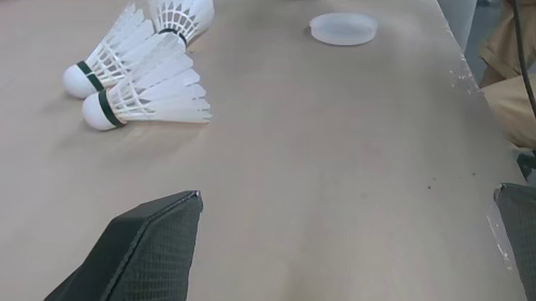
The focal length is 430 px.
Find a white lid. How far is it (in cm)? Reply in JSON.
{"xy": [347, 29], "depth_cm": 41.9}
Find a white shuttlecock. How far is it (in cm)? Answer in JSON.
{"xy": [130, 40], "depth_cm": 30.8}
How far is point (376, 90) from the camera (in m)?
0.32
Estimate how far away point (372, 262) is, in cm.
18.1
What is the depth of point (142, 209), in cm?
8.3
